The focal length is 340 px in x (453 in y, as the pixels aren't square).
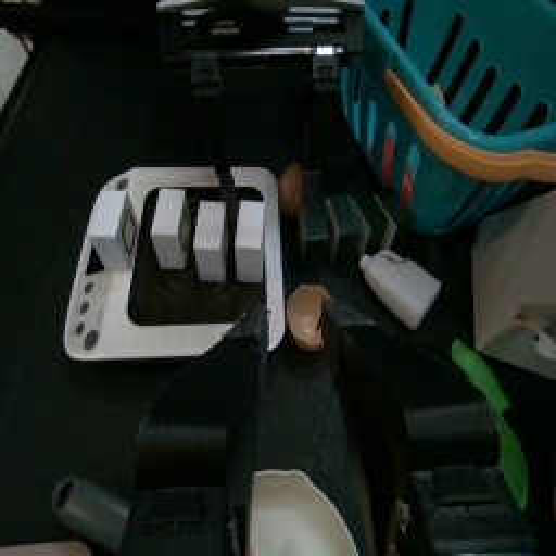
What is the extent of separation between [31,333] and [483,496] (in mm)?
341

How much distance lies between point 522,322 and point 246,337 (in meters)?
0.247

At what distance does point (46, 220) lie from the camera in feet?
1.131

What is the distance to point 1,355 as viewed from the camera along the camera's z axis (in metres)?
0.284

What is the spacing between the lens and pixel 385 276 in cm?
31.4

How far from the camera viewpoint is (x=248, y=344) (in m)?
0.107

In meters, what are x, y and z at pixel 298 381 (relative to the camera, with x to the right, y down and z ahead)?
(0.016, 0.067, 0.291)

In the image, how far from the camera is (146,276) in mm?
288

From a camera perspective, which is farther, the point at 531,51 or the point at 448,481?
the point at 531,51

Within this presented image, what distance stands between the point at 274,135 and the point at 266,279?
0.583ft

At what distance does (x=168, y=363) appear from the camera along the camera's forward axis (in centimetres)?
28.6

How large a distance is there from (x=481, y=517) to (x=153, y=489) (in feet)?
0.217

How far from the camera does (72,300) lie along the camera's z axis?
0.924 feet

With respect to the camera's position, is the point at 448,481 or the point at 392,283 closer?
the point at 448,481

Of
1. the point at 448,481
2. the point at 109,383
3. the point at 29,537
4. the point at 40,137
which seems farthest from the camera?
the point at 40,137

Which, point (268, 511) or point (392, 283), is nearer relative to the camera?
point (268, 511)

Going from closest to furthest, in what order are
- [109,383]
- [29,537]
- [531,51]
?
[29,537], [109,383], [531,51]

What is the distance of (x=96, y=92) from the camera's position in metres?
0.437

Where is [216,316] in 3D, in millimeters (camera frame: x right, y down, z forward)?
(-52, 24, 278)

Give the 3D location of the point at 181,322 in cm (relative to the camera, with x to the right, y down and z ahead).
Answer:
(-7.9, 2.8, 27.3)

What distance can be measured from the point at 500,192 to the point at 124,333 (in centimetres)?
33.1

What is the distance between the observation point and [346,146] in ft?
1.362

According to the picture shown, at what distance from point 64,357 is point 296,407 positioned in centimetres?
19.8
